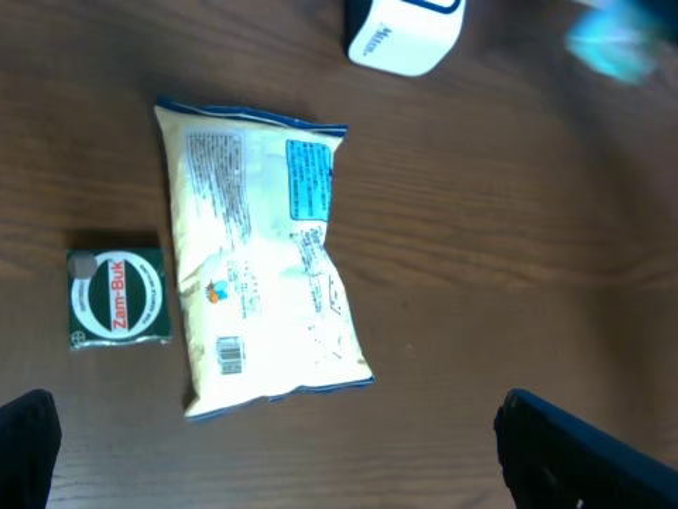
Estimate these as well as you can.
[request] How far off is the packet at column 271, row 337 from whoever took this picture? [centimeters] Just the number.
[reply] 30.3
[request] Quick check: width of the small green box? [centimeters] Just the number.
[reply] 5.9
